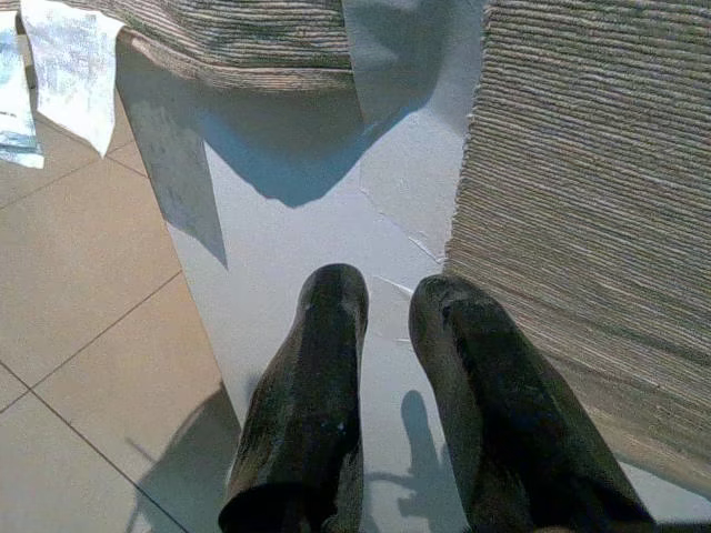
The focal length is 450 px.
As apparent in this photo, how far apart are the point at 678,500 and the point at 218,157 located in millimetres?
242

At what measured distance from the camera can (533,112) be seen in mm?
105

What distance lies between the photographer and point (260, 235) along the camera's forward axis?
24.4 centimetres

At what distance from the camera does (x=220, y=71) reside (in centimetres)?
13.6

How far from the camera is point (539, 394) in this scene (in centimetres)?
6.3

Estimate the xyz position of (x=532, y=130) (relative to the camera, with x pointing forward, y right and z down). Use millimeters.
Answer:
(108, 43, -32)

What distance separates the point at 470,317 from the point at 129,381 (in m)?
0.861

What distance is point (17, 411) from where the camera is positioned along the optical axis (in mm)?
759

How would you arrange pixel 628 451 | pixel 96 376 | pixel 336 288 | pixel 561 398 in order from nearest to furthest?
pixel 561 398 < pixel 336 288 < pixel 628 451 < pixel 96 376

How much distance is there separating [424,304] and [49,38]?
0.651 ft

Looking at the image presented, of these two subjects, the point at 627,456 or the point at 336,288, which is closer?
the point at 336,288

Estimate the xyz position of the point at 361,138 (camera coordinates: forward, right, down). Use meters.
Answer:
(0.156, 0.002, -0.044)

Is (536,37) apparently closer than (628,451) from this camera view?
Yes

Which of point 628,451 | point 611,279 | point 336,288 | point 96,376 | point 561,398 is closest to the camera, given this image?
point 561,398

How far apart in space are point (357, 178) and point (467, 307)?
97 millimetres

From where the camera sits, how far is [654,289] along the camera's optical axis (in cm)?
11.6

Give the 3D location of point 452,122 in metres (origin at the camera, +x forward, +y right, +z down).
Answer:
(0.132, 0.028, -0.042)

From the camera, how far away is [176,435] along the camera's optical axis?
74.0 cm

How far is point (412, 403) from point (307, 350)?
0.201 meters

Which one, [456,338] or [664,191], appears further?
[664,191]

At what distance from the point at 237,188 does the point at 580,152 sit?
0.551 ft

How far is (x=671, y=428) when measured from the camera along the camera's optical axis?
14.6 centimetres

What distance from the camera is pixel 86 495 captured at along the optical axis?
2.223ft
